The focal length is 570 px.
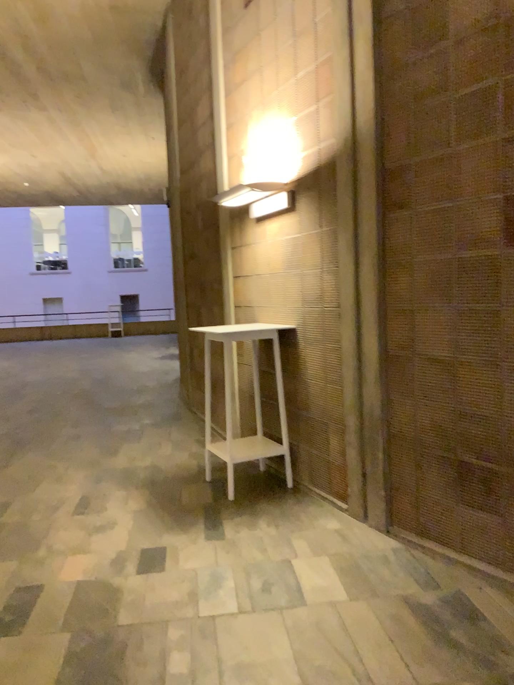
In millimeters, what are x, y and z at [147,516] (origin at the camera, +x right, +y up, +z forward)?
(-690, -1154, 3627)

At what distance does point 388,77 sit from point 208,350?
2.20 metres

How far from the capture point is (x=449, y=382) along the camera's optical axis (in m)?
2.86

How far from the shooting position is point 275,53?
3.99 meters

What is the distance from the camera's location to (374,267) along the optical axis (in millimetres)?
3211

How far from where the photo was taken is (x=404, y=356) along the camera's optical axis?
309cm

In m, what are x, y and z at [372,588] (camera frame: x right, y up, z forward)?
(0.55, -1.19, 2.68)

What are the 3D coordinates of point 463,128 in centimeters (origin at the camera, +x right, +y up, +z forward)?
(97, 96, 266)

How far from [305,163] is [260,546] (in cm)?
234

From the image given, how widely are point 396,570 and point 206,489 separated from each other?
1.58 metres

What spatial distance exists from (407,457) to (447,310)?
0.86 meters

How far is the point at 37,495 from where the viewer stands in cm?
409

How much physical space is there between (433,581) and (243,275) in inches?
111

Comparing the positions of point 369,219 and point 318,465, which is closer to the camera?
point 369,219

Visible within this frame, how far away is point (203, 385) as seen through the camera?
170 inches

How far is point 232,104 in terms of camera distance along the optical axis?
4703mm

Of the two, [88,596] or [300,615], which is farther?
[88,596]

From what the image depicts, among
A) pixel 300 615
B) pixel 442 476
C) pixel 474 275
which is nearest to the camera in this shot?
pixel 300 615

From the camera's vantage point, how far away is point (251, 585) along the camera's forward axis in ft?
9.04

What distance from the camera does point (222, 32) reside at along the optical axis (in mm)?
4785

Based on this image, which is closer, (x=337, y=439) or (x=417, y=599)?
(x=417, y=599)

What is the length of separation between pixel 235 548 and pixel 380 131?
242 centimetres

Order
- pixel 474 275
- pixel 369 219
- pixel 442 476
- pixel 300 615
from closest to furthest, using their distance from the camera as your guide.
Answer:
pixel 300 615, pixel 474 275, pixel 442 476, pixel 369 219
